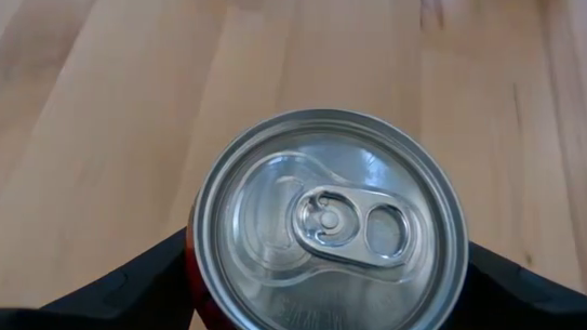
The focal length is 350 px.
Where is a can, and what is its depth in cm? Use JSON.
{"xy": [327, 237], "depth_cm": 7.6}
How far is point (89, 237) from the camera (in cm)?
18.8
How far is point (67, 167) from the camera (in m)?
0.202
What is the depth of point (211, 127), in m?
0.217
